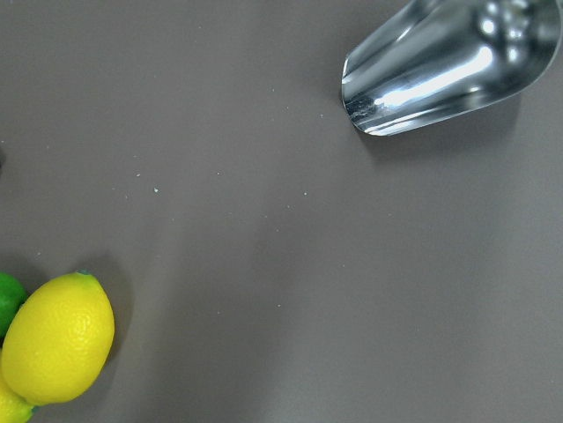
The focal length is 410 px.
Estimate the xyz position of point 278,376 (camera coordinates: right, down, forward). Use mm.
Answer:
(-2, 124, 305)

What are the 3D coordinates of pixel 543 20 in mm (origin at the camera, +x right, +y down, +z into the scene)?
(183, -134, 283)

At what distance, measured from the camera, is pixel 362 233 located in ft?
1.017

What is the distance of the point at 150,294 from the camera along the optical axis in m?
0.320

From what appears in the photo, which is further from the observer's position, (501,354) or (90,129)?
(90,129)

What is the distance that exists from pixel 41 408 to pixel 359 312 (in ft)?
0.848

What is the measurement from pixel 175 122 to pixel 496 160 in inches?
9.91

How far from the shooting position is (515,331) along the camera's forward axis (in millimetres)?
293

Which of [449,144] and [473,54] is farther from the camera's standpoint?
[449,144]

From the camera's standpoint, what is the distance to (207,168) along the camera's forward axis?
12.82 inches

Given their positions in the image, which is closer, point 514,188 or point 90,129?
point 514,188

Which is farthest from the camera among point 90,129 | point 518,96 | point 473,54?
point 90,129

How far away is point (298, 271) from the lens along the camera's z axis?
1.022 ft

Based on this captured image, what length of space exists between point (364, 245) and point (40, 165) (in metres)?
0.272

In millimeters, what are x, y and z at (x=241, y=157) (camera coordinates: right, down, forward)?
(-32, -43, 324)

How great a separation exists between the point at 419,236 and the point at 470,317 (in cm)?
6.9

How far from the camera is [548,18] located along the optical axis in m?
0.282

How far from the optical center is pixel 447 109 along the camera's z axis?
28.8 centimetres

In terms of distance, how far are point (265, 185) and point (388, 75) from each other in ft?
0.403

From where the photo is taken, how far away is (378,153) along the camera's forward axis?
315mm

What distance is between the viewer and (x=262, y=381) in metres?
0.306

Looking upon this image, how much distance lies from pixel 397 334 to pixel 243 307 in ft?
0.383

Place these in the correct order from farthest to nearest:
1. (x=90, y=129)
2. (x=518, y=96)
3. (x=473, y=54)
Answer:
(x=90, y=129)
(x=518, y=96)
(x=473, y=54)
